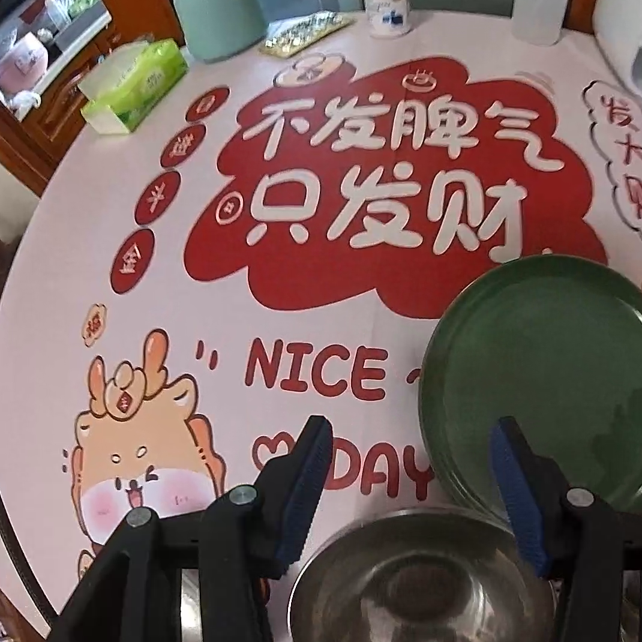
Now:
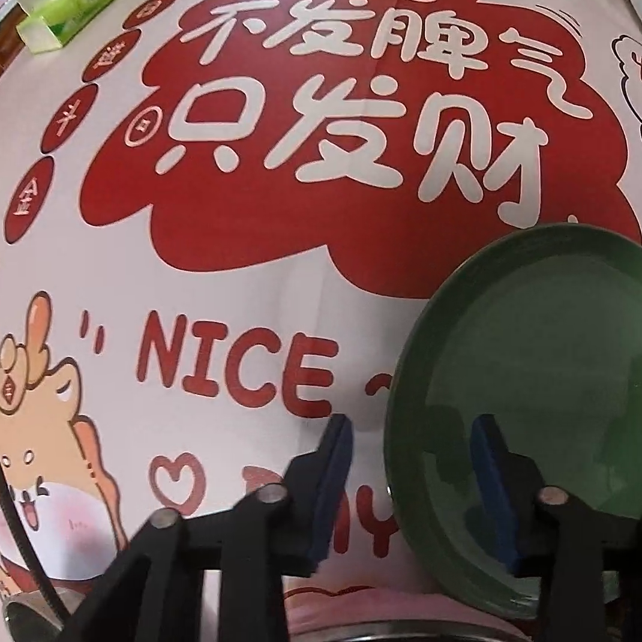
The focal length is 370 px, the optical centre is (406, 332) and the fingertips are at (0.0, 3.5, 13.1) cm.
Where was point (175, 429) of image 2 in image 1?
[275, 416]
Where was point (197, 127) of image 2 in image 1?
[273, 210]
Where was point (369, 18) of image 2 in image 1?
[386, 112]
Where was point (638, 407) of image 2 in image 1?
[615, 386]
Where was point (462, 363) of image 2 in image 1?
[467, 356]
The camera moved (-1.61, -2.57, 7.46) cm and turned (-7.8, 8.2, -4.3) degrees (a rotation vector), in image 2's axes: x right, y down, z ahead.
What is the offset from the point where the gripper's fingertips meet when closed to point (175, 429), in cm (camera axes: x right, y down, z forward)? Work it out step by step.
In image 1: (275, 416)
Lens distortion: too large to triangulate
Estimated depth ≈ 13.2 cm
Right of the camera ≈ -9.9 cm
Down from the camera ≈ 4.1 cm
Offset = (right, down, depth) - fingertips = (-9.9, 4.1, 13.2) - (0.0, 3.5, 13.1) = (-9.9, 0.6, 0.1) cm
Would closing now pinch that exact spot? no
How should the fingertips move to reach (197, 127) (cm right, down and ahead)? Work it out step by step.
In image 1: (273, 210)
Lens distortion: too large to triangulate
Estimated depth ≈ 15.3 cm
Right of the camera ≈ -11.3 cm
Down from the camera ≈ -11.1 cm
Offset = (right, down, depth) - fingertips = (-11.3, -11.1, 15.3) - (0.0, 3.5, 13.1) = (-11.3, -14.6, 2.2) cm
Would closing now pinch that exact spot? no
